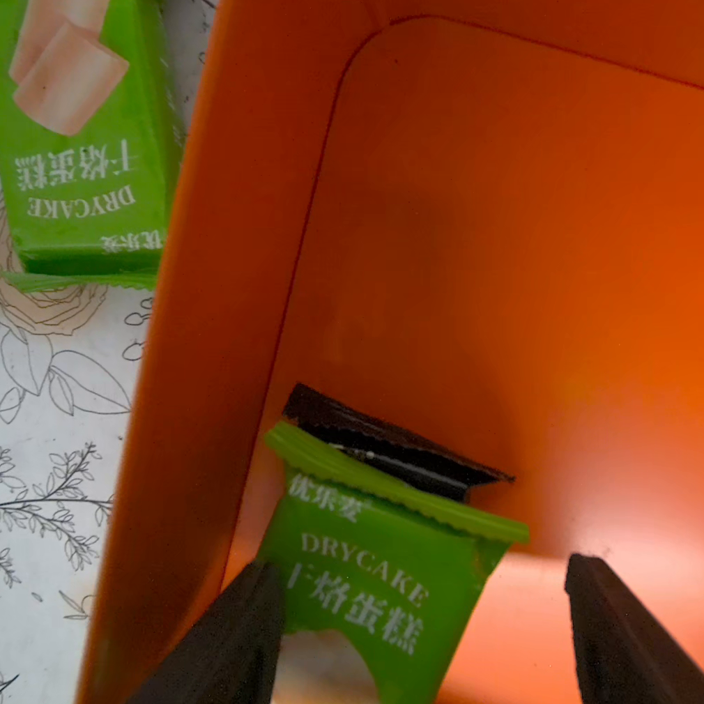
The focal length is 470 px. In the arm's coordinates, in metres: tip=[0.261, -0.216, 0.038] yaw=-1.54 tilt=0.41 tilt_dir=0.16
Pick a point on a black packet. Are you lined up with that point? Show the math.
Black packet: at (392, 454)
Going straight down, the gripper lands at: (413, 576)
Error right in the picture: about -0.005 m
Error up in the picture: about 0.020 m
Picture right, in the arm's axes = (cos(yaw), sin(yaw)) = (cos(-1.54), sin(-1.54)) = (0.031, -1.000)
Picture up, in the arm's axes = (-sin(yaw), cos(yaw)) = (1.000, 0.031)
Move = error right * picture right + error up * picture up = -0.005 * (0.031, -1.000) + 0.020 * (1.000, 0.031) = (0.020, 0.006) m
Target = tip + move = (0.261, -0.216) + (0.020, 0.006) = (0.281, -0.210) m
Distance to move = sqrt(0.020^2 + 0.006^2) = 0.021 m
Lined up (within 0.02 m)? 0.021 >= 0.02, so no
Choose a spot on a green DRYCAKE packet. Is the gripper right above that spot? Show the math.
Green DRYCAKE packet: at (392, 537)
Going straight down, the gripper lands at: (413, 576)
Error right in the picture: about -0.004 m
Error up in the picture: about 0.011 m
Picture right, in the arm's axes = (cos(yaw), sin(yaw)) = (cos(-1.54), sin(-1.54)) = (0.031, -1.000)
Picture up, in the arm's axes = (-sin(yaw), cos(yaw)) = (1.000, 0.031)
Move = error right * picture right + error up * picture up = -0.004 * (0.031, -1.000) + 0.011 * (1.000, 0.031) = (0.011, 0.004) m
Target = tip + move = (0.261, -0.216) + (0.011, 0.004) = (0.272, -0.212) m
Distance to move = sqrt(0.011^2 + 0.004^2) = 0.012 m
Lined up (within 0.02 m)? 0.012 < 0.02, so yes
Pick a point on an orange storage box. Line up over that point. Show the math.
Orange storage box: at (682, 269)
Going straight down, the gripper lands at: (413, 576)
Error right in the picture: about 0.064 m
Error up in the picture: about 0.058 m
Picture right, in the arm's axes = (cos(yaw), sin(yaw)) = (cos(-1.54), sin(-1.54)) = (0.031, -1.000)
Picture up, in the arm's axes = (-sin(yaw), cos(yaw)) = (1.000, 0.031)
Move = error right * picture right + error up * picture up = 0.064 * (0.031, -1.000) + 0.058 * (1.000, 0.031) = (0.060, -0.062) m
Target = tip + move = (0.261, -0.216) + (0.060, -0.062) = (0.321, -0.278) m
Distance to move = sqrt(0.060^2 + (-0.062)^2) = 0.086 m
Lined up before the move (within 0.02 m)? 0.086 >= 0.02, so no
